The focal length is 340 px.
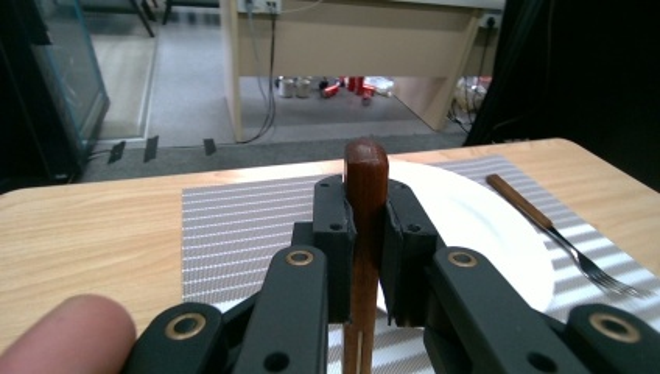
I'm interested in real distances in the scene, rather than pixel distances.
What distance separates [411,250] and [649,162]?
1.380m

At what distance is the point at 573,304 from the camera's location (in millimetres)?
309

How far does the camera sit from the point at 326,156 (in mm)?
1707

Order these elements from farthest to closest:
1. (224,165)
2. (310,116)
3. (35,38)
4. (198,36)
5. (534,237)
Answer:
(198,36)
(310,116)
(224,165)
(35,38)
(534,237)

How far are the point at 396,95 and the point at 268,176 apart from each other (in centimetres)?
222.1

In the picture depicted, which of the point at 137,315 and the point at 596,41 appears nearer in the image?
the point at 137,315

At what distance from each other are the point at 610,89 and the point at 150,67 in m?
2.534

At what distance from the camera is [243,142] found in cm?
171.0

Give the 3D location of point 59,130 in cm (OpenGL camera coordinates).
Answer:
(-87.6, 18.5, -108.6)

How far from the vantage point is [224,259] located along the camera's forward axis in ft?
1.002

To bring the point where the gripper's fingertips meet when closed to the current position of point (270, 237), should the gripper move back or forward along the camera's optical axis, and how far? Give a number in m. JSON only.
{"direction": "forward", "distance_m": 0.218}

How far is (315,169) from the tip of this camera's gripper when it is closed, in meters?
0.322

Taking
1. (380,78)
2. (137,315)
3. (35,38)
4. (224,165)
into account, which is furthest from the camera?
(380,78)

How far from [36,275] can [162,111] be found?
1.792 meters

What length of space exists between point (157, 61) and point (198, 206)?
251.3cm

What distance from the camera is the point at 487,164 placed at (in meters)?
0.493

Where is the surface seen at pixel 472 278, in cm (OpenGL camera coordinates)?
(2.8, -1.8, -6.6)

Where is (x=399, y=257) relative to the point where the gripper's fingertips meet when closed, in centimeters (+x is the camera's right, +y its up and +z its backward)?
(0.7, -0.9, 3.4)

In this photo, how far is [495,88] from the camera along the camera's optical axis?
1475 mm

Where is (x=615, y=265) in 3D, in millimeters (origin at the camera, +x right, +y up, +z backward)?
(303, -83, -356)

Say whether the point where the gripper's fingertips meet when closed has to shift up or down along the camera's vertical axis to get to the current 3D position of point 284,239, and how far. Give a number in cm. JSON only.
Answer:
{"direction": "down", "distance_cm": 4.3}

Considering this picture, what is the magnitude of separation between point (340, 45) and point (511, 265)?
1495 mm

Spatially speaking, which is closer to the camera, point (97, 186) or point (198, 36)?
point (97, 186)

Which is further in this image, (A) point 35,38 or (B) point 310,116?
(B) point 310,116

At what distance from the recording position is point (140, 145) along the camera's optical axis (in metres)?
1.574

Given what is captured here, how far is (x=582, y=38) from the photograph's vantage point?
1.174 metres

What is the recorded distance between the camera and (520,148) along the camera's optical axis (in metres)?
0.544
